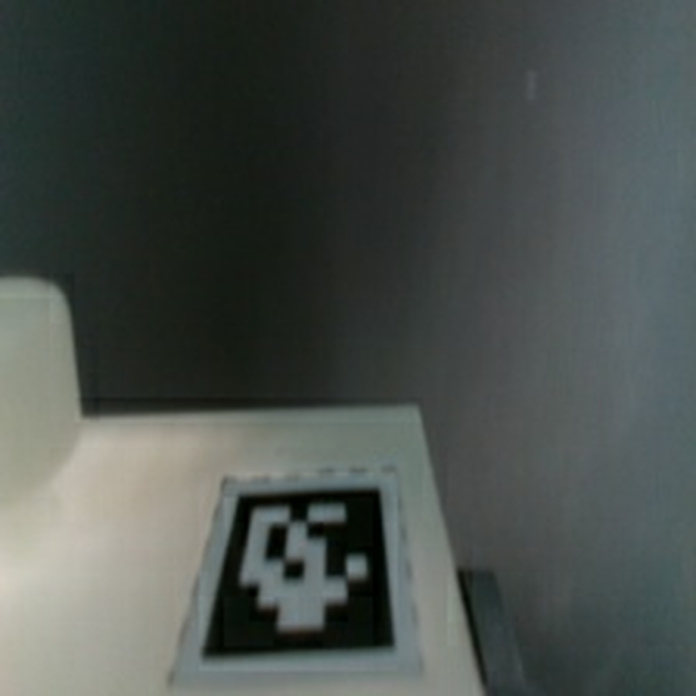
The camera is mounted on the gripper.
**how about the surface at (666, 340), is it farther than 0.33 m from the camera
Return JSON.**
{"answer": false}

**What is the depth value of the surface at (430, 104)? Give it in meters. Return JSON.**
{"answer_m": 0.130}

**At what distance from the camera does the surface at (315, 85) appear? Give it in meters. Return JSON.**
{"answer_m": 0.128}

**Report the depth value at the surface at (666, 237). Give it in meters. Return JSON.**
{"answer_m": 0.138}

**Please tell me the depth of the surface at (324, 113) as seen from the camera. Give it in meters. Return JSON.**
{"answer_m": 0.130}

